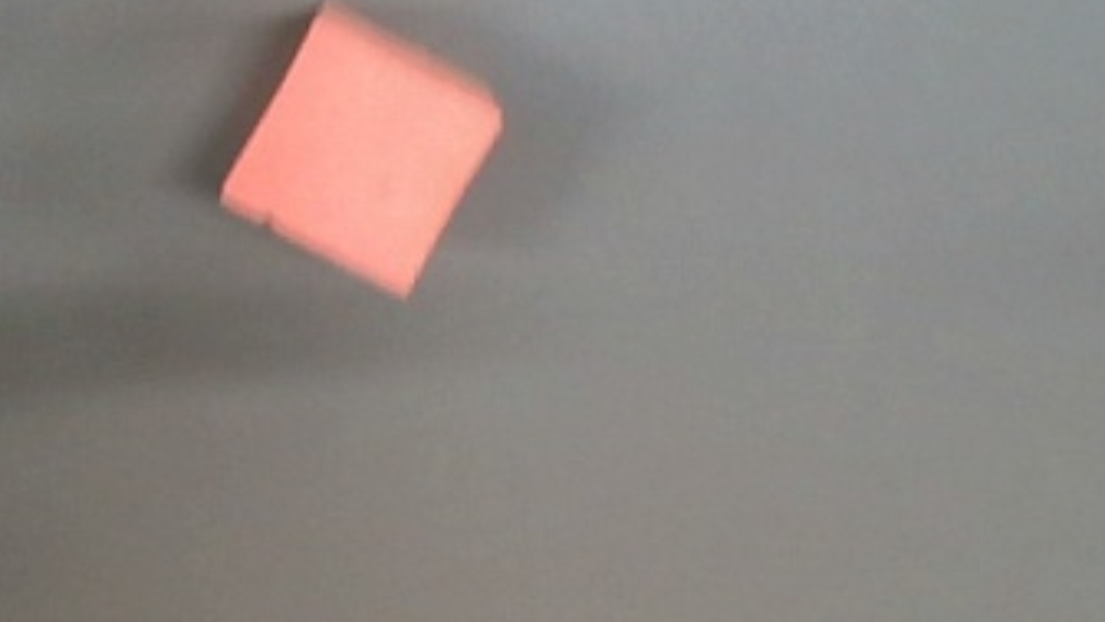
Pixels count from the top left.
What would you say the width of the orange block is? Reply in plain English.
Close to 6.1cm.
